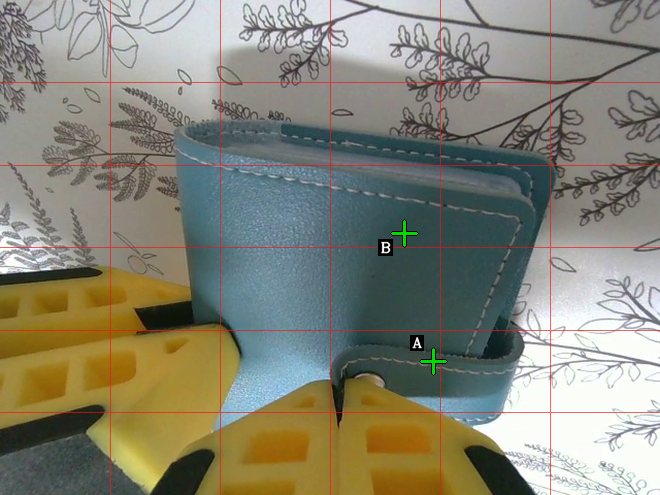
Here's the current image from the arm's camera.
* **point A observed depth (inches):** 3.5
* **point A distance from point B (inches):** 1.2
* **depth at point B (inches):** 3.0
